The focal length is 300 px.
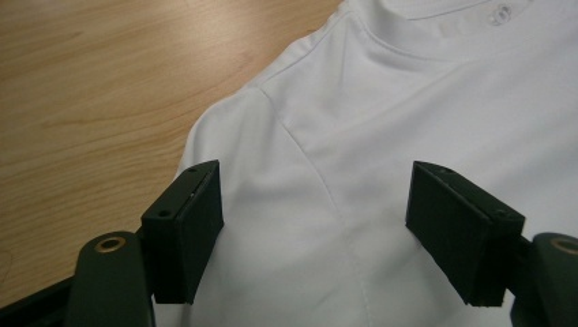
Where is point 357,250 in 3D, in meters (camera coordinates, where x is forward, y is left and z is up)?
(0.103, -0.024, -0.030)

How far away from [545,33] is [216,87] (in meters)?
0.179

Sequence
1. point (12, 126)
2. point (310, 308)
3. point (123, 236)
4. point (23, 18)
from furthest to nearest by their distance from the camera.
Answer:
point (23, 18)
point (12, 126)
point (310, 308)
point (123, 236)

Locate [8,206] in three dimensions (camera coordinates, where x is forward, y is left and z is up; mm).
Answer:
(110, 105, -16)

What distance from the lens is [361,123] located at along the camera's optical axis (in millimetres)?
130

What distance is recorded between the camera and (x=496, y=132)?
0.420 feet

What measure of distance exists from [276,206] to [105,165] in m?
0.071

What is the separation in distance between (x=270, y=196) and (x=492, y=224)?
71 millimetres

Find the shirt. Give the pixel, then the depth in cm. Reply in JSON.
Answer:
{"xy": [382, 136], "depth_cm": 12.6}

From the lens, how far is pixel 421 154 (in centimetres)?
12.2

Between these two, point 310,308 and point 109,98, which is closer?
point 310,308

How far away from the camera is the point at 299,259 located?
101mm

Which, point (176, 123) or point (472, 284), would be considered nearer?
point (472, 284)

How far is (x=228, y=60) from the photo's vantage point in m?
0.149

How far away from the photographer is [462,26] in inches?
6.42

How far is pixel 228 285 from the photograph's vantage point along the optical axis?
0.319ft

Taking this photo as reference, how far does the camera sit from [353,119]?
131 mm

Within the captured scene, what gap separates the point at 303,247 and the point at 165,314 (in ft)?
0.153
